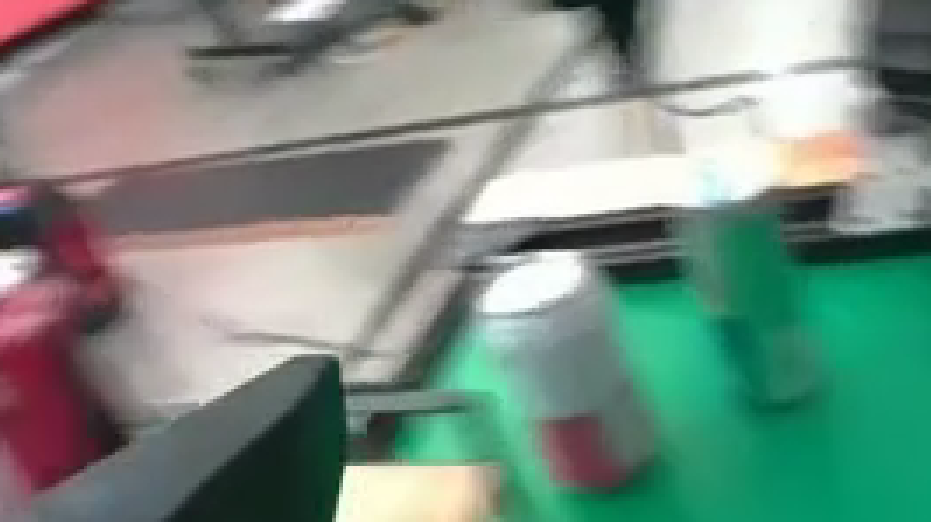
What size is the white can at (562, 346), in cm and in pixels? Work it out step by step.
Real span ≈ 12.7 cm
Edge pixels: (522, 265), (629, 478)
Span in the image = √((629 - 522)² + (478 - 265)²) = 238 px
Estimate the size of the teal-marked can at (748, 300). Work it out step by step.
Real span ≈ 14.0 cm
Edge pixels: (717, 155), (771, 405)
Span in the image = √((771 - 717)² + (405 - 155)²) = 256 px
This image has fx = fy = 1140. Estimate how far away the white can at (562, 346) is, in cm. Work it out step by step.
Distance from the camera = focal length · real span / span in the image = 1140 · 12.7 / 238 = 60.8 cm
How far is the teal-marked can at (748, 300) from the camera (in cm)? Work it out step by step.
Distance from the camera = focal length · real span / span in the image = 1140 · 14.0 / 256 = 62.3 cm
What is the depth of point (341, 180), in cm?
324.9
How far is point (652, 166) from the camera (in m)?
0.91
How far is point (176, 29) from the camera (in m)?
5.12
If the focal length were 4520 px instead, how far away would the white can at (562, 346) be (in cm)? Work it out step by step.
Distance from the camera = focal length · real span / span in the image = 4520 · 12.7 / 238 = 241.2 cm
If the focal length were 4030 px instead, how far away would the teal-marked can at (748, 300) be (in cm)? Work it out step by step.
Distance from the camera = focal length · real span / span in the image = 4030 · 14.0 / 256 = 220.4 cm
